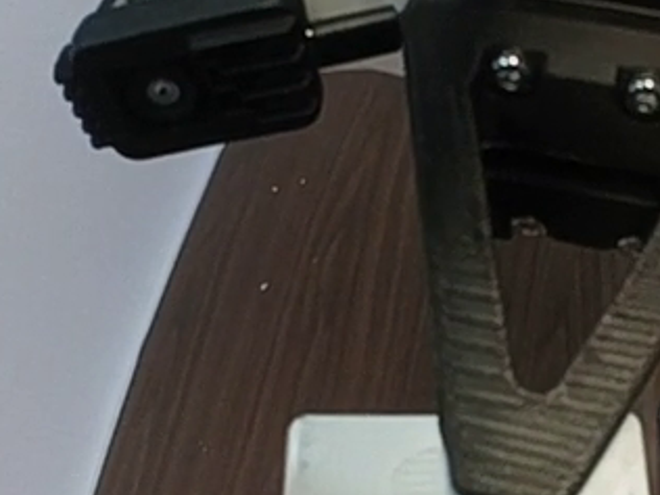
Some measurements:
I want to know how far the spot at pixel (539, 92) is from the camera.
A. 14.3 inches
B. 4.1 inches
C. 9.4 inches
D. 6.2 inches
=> B
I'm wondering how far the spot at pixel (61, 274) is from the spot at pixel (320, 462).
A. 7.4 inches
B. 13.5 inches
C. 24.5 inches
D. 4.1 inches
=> C
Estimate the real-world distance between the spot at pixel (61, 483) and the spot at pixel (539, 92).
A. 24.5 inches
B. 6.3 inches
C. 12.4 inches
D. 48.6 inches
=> A
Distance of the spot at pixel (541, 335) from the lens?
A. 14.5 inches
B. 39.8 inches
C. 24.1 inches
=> A
